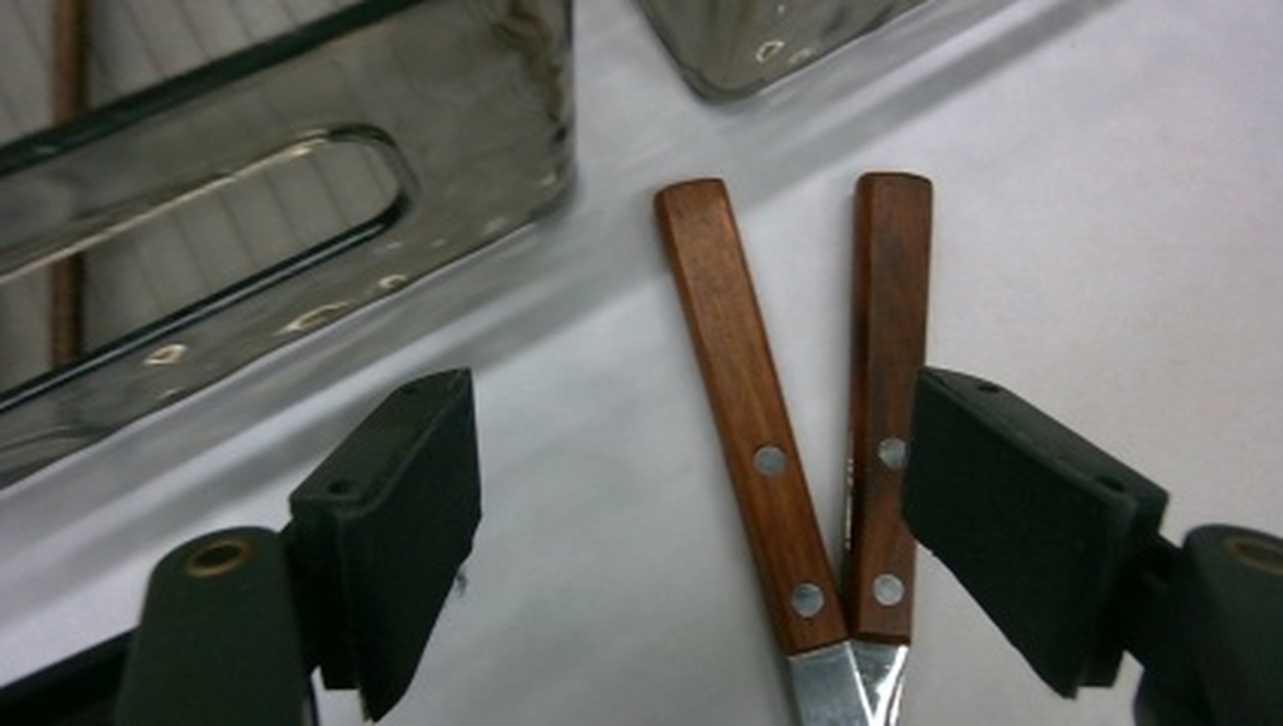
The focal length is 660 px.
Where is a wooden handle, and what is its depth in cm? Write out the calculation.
Position in the image: (691, 204)
Edge pixels: (685, 182), (816, 645)
Apparent span = √((816 − 685)² + (645 − 182)²) = 481 px
True span ≈ 9.7 cm
Depth = focal length × true span / apparent span = 660 × 9.7 / 481 = 13.3 cm
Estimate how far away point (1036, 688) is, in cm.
13.5
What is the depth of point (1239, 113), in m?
0.161
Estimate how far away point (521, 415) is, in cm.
13.9
